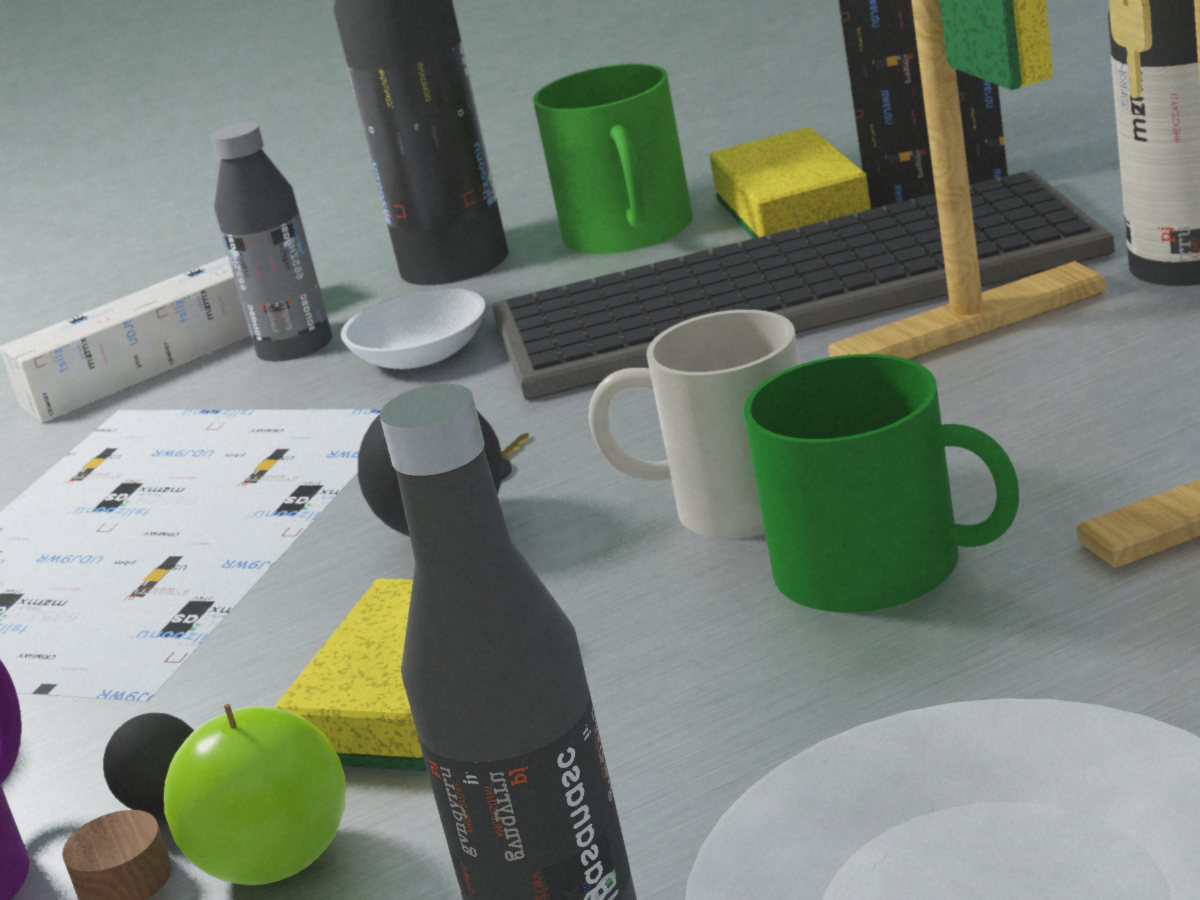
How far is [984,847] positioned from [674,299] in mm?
552

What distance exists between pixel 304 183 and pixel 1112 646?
94.0cm

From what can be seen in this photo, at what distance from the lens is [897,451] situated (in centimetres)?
90.9

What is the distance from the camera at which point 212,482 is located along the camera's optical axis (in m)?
1.191

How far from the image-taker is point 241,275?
4.304 ft

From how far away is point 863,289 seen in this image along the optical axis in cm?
122.4

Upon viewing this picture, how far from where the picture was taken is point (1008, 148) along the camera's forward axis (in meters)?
1.425

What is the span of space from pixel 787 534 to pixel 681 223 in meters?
0.501

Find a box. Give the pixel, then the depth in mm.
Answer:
[126,341], 1332 mm

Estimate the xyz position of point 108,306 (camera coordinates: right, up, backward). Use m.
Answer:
(-0.317, 0.093, -1.355)

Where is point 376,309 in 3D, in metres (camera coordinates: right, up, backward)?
(-0.141, 0.088, -1.321)

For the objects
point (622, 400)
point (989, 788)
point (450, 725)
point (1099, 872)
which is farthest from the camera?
point (622, 400)

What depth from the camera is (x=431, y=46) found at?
1334 mm

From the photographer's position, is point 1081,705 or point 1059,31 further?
point 1059,31

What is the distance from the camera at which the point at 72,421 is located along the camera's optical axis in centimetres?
131.0

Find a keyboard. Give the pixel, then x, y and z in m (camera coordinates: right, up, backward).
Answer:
(790,279), at (0.113, 0.102, -1.250)

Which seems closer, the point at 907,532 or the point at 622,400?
the point at 907,532

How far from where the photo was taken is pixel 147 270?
153.8 cm

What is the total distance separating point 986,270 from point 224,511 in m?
0.459
